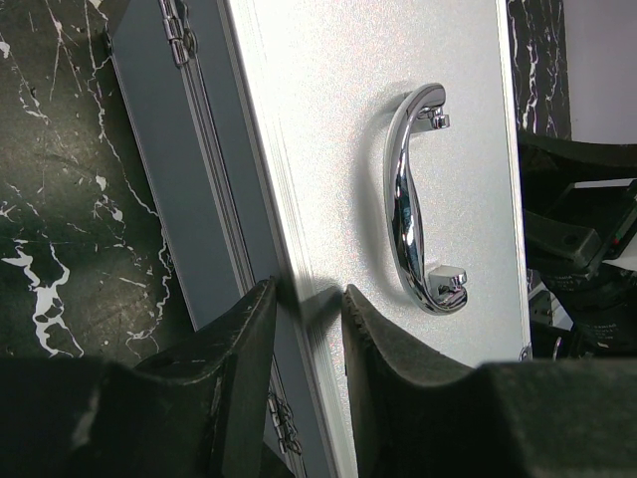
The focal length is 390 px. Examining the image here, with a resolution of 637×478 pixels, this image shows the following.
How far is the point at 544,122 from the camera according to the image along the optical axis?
0.553 m

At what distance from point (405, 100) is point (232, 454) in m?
0.130

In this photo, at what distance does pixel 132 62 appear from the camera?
0.201 m

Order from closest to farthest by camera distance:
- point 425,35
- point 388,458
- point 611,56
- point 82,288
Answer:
1. point 388,458
2. point 425,35
3. point 82,288
4. point 611,56

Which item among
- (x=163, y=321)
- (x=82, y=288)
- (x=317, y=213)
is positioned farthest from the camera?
(x=163, y=321)

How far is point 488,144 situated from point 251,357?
0.163m

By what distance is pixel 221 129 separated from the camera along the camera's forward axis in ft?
0.461

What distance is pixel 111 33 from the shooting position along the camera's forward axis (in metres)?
0.220

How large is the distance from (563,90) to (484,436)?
2.306 feet

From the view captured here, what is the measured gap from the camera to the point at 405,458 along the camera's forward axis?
57 mm

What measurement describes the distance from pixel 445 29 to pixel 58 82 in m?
0.209

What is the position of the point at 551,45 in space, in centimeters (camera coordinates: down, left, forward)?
(-27.8, -34.2, 54.6)

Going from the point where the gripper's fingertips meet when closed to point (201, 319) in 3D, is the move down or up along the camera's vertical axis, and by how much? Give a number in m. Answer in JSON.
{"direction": "down", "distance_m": 0.031}

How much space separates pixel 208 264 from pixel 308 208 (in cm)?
8.7

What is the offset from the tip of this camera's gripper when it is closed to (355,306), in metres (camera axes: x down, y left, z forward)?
(0.000, -0.015, -0.035)

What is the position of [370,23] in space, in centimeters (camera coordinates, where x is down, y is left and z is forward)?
(-8.1, -2.2, 14.4)

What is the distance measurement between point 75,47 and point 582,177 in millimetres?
328

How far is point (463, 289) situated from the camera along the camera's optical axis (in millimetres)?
175

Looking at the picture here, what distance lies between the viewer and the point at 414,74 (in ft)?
0.522

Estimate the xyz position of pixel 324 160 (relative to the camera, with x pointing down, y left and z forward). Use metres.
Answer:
(-0.029, -0.005, 0.138)

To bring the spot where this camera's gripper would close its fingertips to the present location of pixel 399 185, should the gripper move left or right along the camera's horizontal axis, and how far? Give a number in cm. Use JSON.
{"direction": "right", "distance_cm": 3.4}

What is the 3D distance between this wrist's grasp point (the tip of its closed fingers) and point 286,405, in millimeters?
62

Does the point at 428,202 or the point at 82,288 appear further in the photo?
the point at 82,288

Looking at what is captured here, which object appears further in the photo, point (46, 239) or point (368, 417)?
point (46, 239)

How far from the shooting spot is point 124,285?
0.822 feet

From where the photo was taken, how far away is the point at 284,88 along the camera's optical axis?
0.126m

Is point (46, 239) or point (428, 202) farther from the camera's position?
point (46, 239)
